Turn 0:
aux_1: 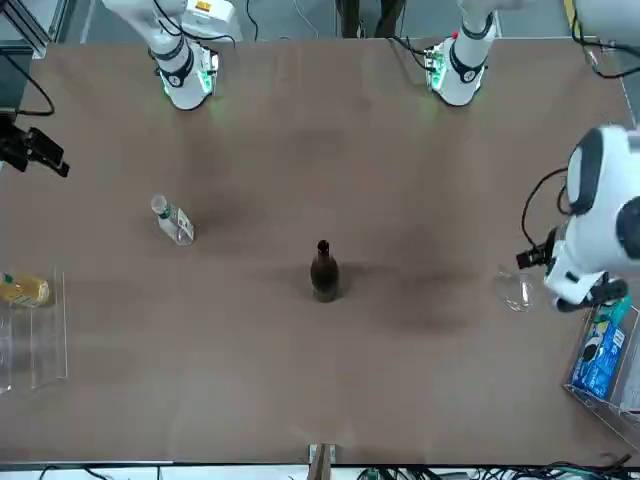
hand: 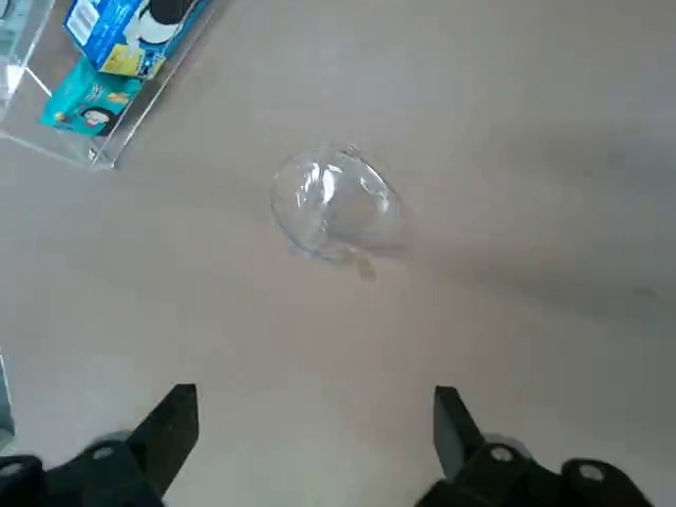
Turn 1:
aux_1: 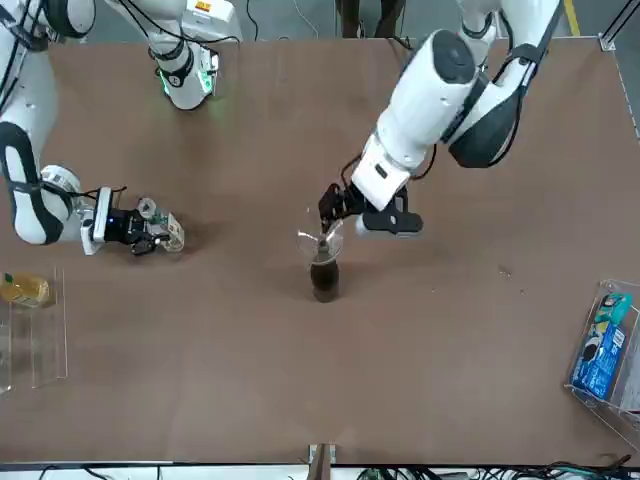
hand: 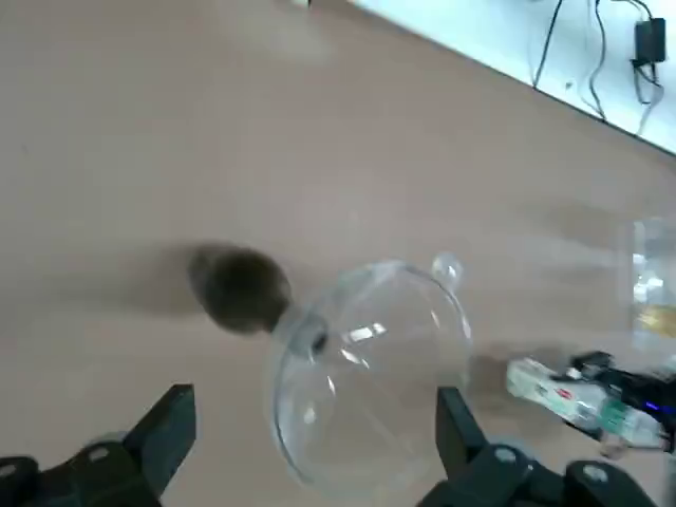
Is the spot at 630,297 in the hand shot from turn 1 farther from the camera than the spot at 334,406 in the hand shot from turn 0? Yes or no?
yes
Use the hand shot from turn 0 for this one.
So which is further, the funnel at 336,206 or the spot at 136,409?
spot at 136,409
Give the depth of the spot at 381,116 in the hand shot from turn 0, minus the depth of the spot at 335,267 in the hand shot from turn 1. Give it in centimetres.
-21.9
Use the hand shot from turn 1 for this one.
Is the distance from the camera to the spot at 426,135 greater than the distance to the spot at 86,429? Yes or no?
yes
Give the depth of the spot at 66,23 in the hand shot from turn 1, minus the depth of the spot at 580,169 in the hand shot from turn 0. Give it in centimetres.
9.5
